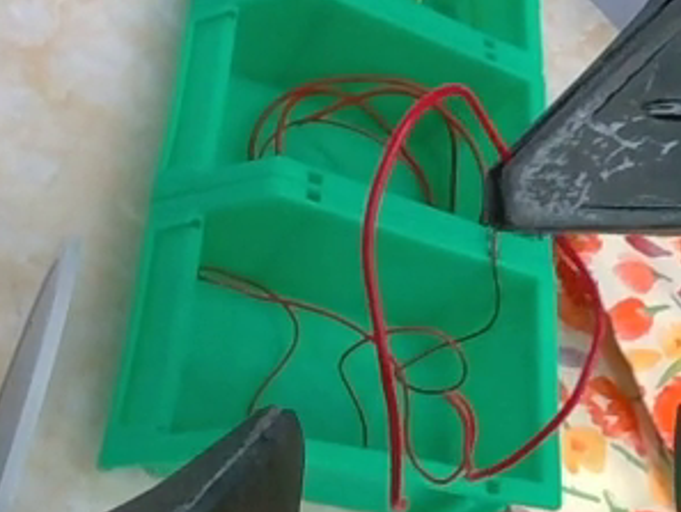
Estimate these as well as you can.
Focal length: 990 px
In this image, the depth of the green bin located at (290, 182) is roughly 423 millimeters.
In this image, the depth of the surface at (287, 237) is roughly 444 millimeters.
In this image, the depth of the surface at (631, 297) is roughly 532 millimeters.
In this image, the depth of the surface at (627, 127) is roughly 190 millimeters.
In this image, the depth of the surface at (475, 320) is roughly 481 millimeters.
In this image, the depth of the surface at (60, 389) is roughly 426 millimeters.
